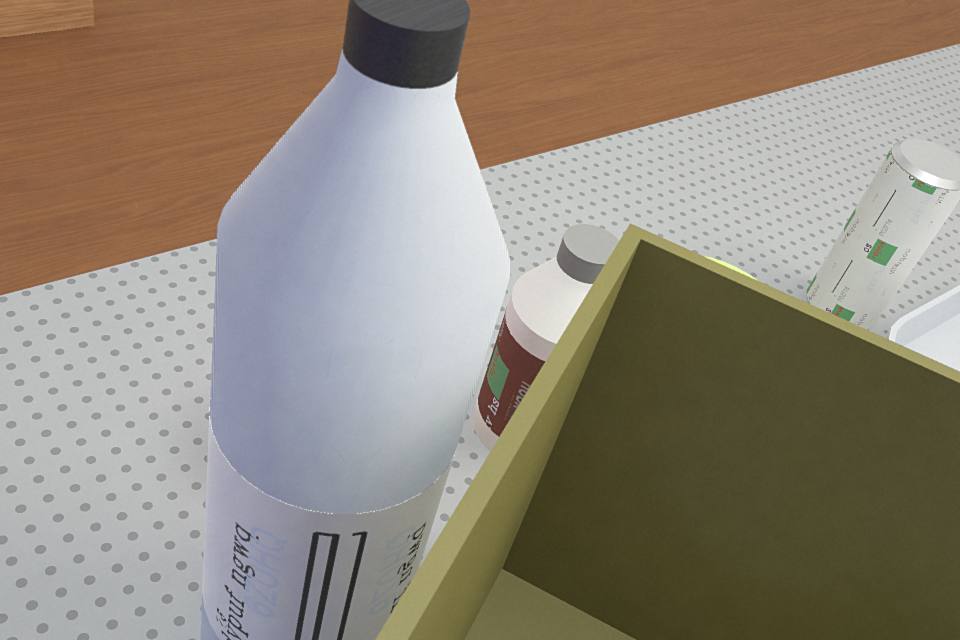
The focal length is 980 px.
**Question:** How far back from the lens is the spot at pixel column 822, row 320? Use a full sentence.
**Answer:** The spot at pixel column 822, row 320 appears at a camera distance of 337 millimetres.

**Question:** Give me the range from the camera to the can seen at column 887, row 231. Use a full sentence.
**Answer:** From where the picture was taken, the can seen at column 887, row 231 is about 641 millimetres away.

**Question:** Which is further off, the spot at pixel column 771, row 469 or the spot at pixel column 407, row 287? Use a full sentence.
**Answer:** Between the spot at pixel column 771, row 469 and the spot at pixel column 407, row 287, the object deeper in the scene is the spot at pixel column 771, row 469.

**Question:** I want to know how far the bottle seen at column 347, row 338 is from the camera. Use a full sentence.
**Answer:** The image puts the bottle seen at column 347, row 338 at a depth of 263 millimetres.

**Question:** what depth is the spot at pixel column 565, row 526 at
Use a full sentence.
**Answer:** In camera coordinates, the spot at pixel column 565, row 526 has a depth of 455 millimetres.

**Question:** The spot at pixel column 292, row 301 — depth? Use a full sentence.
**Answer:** Seen from the camera, the spot at pixel column 292, row 301 lies at a depth of 262 millimetres.

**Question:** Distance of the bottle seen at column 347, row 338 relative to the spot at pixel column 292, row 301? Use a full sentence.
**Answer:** distance from the spot at pixel column 292, row 301 to the bottle seen at column 347, row 338 is roughly 18 millimetres

